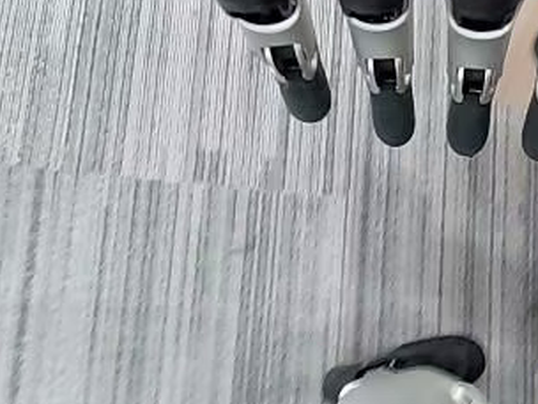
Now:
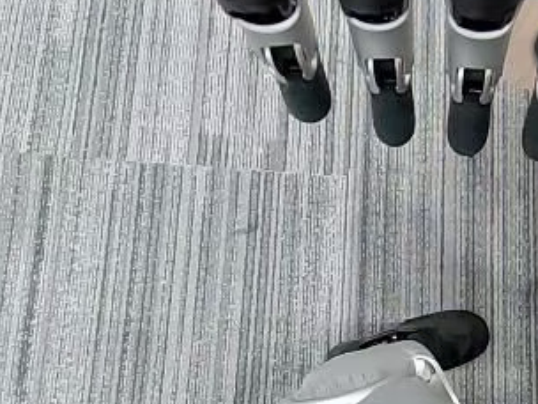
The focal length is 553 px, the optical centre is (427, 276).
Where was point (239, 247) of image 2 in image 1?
[236, 267]
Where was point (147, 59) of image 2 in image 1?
[143, 70]
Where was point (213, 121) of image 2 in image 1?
[210, 137]
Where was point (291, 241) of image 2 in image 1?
[288, 263]
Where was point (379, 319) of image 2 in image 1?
[376, 343]
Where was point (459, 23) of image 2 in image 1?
on the gripper
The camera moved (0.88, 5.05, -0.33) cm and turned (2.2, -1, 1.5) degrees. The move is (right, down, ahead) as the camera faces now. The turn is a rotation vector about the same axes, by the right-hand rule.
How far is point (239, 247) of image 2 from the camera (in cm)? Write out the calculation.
Same point in image 1: (236, 267)
Lens distortion: small
Without the rotation = (236, 267) rotated by (-2.2, 1, -1.5) degrees = (247, 293)
Disparity in y = 293 − 247 = 46 px
Pixels from centre = 293 − 276 = 17 px
Depth = (focal length × move down − pixels from centre × move ahead) / disparity = (553 × 5.05 − 17 × (-0.33)) / 46 = (2792.65 − (-5.61)) / 46 = 2798.26 / 46 = 60.8 cm
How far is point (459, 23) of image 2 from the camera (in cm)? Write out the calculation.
Same point in image 1: it moves with the camera, so can't triangulate
Depth ≈ 14.6 cm
